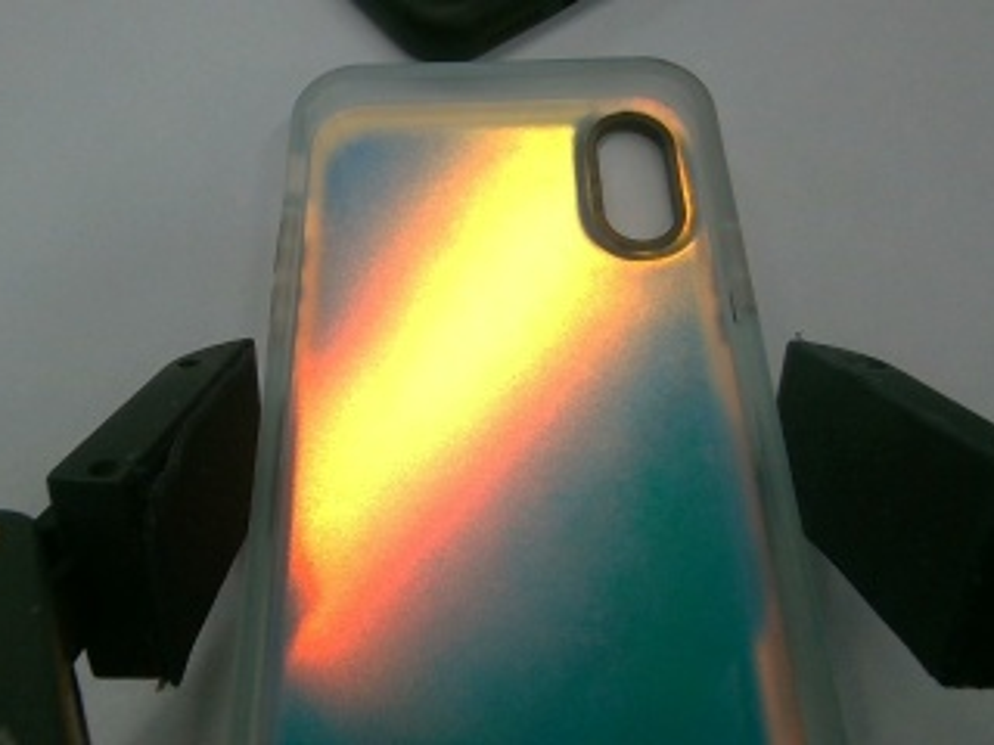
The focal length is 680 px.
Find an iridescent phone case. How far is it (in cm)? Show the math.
Pixel: (520, 451)
Opposite edges: (265, 401), (771, 401)
Span in pixels = 771 - 265 = 506 px
Real span ~ 6.6 cm
Depth = focal length * real span / span in pixels = 680 * 6.6 / 506 = 8.9 cm
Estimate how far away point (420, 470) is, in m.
0.084
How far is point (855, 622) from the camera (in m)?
0.081
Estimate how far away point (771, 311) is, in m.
0.114
